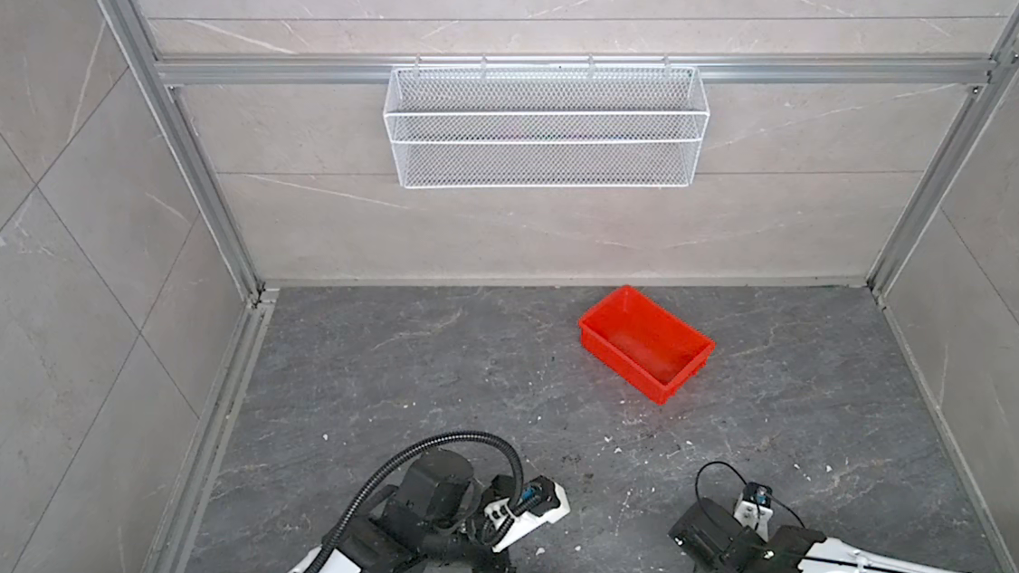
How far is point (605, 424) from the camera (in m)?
1.04
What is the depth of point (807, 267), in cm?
124.6
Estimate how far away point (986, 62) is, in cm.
93.9
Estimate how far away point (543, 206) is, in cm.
115.1
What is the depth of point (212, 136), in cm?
103.4
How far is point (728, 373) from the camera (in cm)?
110.5
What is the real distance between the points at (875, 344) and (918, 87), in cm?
42.4
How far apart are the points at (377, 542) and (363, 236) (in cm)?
71.6
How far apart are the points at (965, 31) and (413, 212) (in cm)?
87.4
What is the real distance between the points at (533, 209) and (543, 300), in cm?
16.8
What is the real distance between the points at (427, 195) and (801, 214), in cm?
65.4
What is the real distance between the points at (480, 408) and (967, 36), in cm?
88.7
